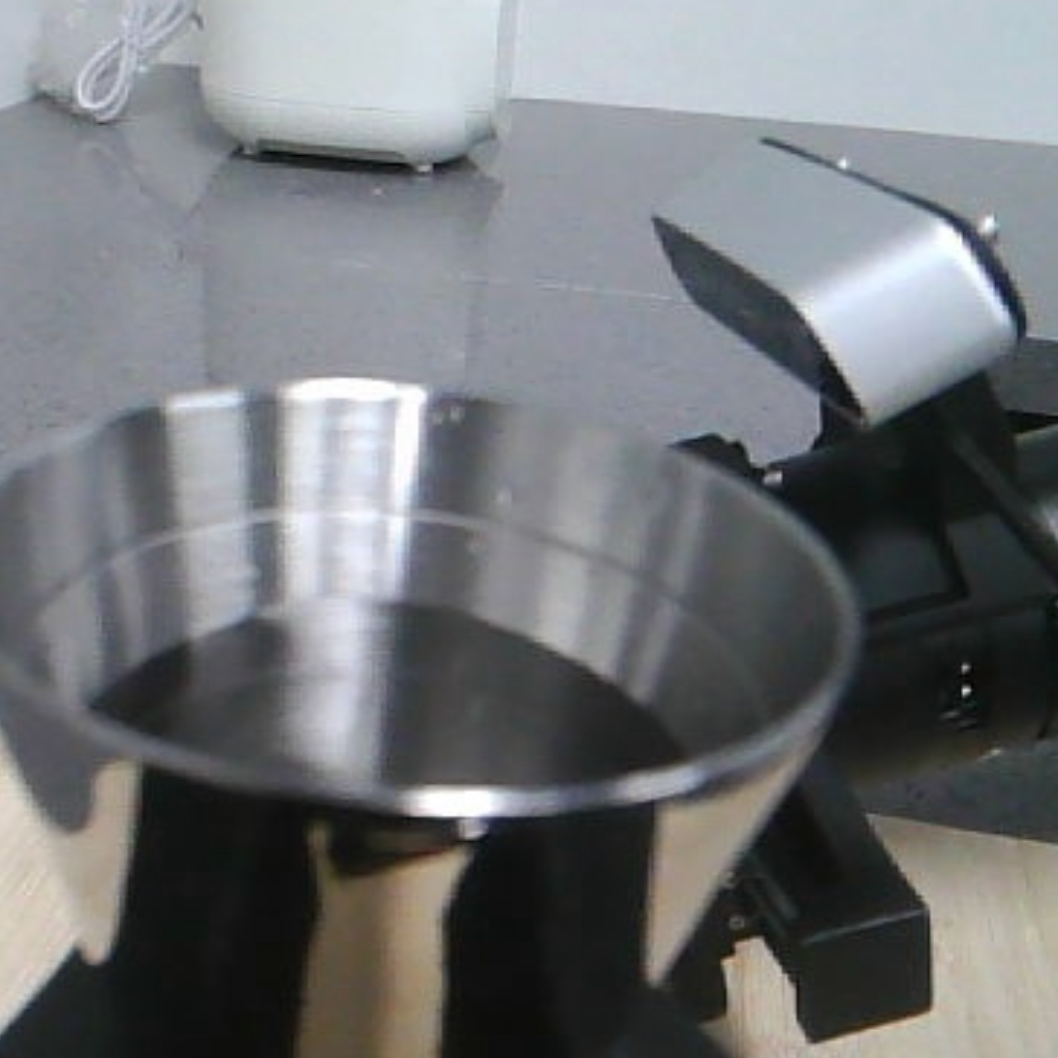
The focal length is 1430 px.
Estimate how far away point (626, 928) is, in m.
0.068
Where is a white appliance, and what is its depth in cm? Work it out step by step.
Pixel: (364, 39)
Endpoints: (204, 45), (501, 45)
Apparent span = 501 - 204 = 297 px
Real span ≈ 19.7 cm
Depth = focal length * real span / apparent span = 1430 * 19.7 / 297 = 94.9 cm
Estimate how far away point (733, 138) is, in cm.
116.3
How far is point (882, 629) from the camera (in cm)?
24.1
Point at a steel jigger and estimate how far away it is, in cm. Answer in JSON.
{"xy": [408, 794], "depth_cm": 5.7}
